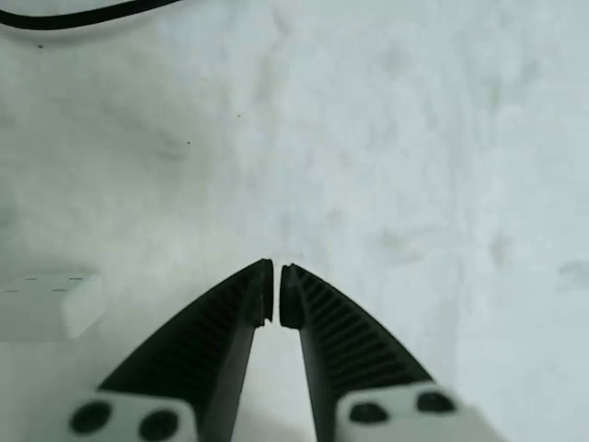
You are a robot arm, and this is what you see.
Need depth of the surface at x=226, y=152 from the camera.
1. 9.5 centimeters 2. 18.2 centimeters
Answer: 2
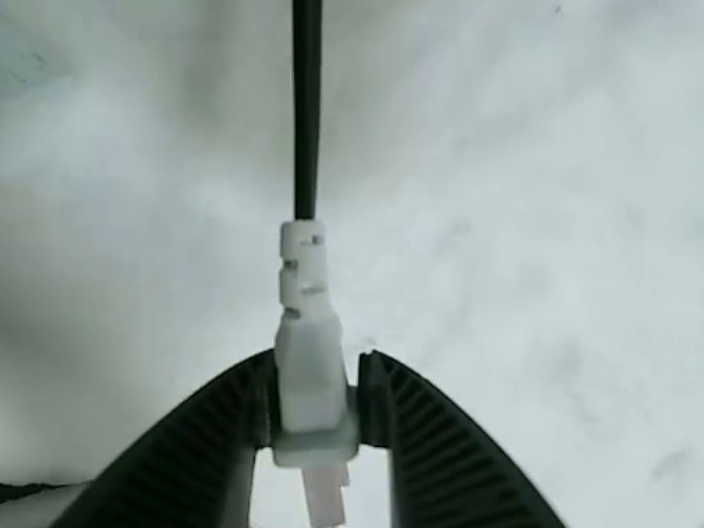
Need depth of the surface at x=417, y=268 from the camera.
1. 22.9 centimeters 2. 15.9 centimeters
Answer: 2
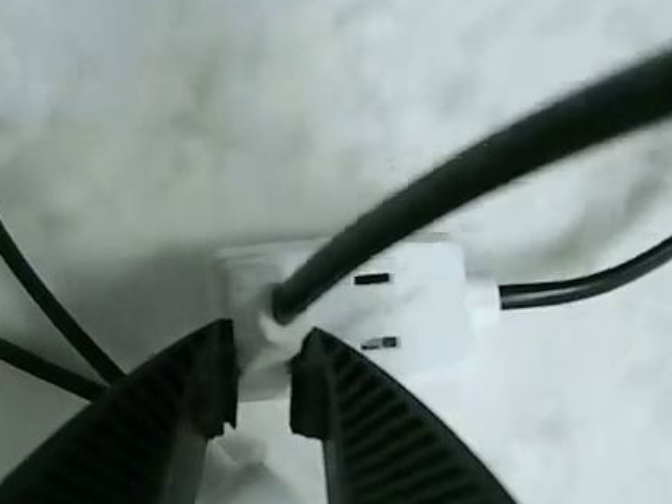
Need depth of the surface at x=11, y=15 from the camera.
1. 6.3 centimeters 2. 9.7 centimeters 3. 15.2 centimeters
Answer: 3
